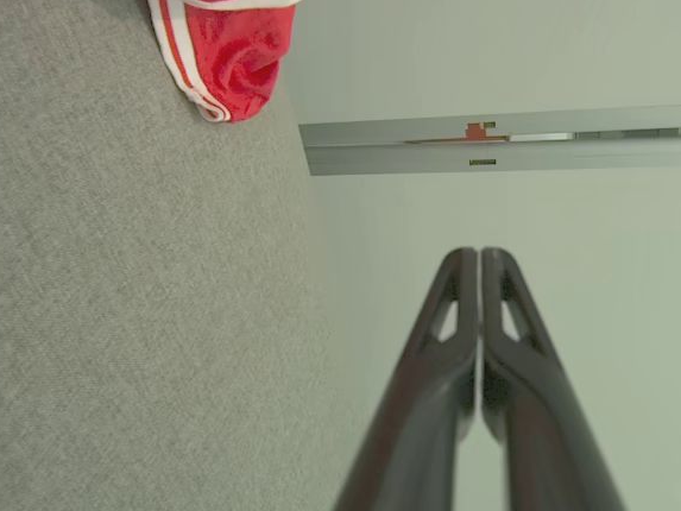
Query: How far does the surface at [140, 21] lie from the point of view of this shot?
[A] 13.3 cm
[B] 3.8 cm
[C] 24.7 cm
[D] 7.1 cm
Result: C
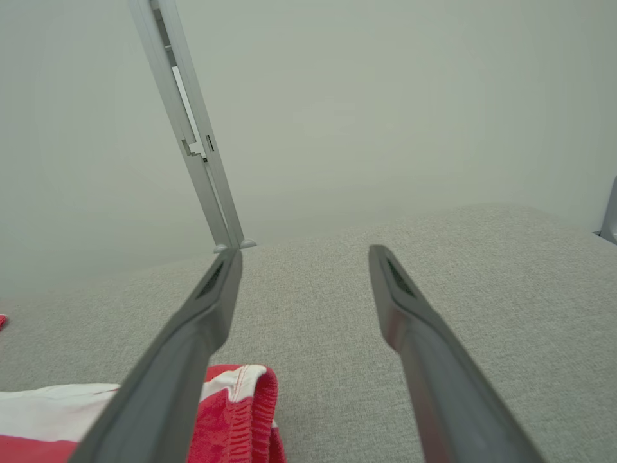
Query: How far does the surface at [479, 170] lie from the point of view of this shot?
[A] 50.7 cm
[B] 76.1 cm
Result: B
